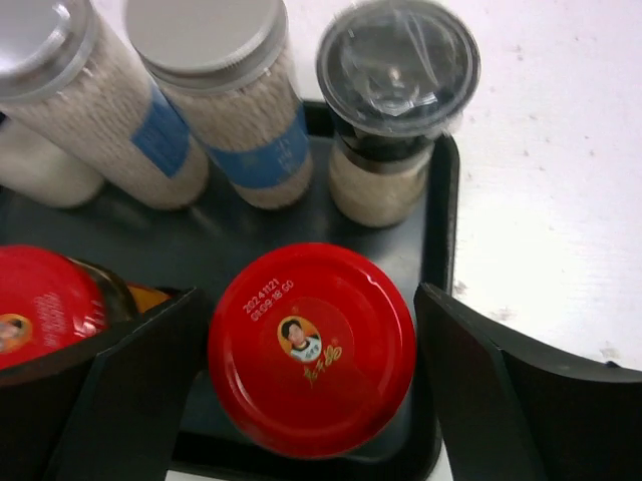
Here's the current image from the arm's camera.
Along the camera's viewing axis, pixel (502, 95) is 28.8 cm out.
In this image, the depth of pixel (113, 172) is roughly 22.0 cm.
Pixel (528, 231) appears at a camera distance of 26.3 cm.
In this image, the depth of pixel (407, 327) is roughly 12.2 cm.
